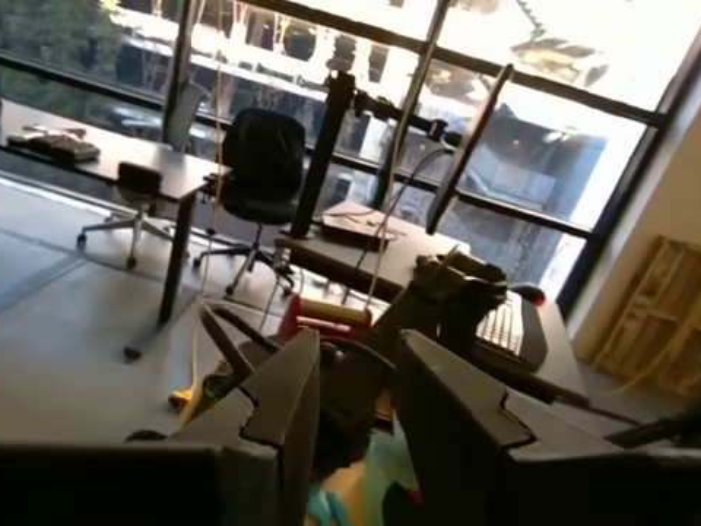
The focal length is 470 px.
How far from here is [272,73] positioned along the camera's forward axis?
128.52 inches

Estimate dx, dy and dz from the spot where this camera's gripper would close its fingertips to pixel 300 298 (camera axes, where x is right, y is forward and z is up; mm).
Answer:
(-68, 500, -26)

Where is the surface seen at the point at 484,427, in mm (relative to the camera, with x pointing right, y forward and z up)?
(18, 65, -22)

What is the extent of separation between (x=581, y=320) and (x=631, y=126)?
137.6cm

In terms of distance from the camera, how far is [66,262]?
2.650m

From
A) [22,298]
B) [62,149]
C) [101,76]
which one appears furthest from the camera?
[101,76]

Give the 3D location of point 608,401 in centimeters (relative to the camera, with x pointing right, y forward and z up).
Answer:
(167.3, 319.7, -90.2)

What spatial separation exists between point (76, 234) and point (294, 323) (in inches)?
116.57

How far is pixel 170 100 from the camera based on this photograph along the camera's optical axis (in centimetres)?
319.3

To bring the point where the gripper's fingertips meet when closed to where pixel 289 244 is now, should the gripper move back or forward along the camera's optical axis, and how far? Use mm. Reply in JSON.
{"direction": "forward", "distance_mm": 1031}

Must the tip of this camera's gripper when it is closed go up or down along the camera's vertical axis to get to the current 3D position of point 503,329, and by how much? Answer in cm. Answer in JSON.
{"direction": "down", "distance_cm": 14.0}

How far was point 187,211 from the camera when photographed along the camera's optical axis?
2.112 m

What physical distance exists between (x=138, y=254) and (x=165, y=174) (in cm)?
115.6

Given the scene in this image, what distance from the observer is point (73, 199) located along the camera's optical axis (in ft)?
11.296

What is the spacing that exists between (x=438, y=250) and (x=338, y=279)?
0.402 meters

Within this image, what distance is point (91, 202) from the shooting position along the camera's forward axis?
3469 millimetres

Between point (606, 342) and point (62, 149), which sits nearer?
point (62, 149)

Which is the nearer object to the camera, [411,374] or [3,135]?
[411,374]

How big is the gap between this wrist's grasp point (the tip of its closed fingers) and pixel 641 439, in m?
0.809

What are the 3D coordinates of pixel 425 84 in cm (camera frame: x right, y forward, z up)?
(50.4, 327.4, 121.7)

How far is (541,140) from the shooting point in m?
3.463

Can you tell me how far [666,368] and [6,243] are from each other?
4.470 m

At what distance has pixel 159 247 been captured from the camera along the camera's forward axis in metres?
3.168

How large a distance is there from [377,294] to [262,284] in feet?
6.861

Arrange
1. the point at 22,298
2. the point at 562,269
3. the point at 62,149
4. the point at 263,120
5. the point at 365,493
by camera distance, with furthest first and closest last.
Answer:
1. the point at 562,269
2. the point at 263,120
3. the point at 22,298
4. the point at 62,149
5. the point at 365,493

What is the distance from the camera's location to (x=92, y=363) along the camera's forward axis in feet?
6.445

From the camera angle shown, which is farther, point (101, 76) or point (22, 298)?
point (101, 76)
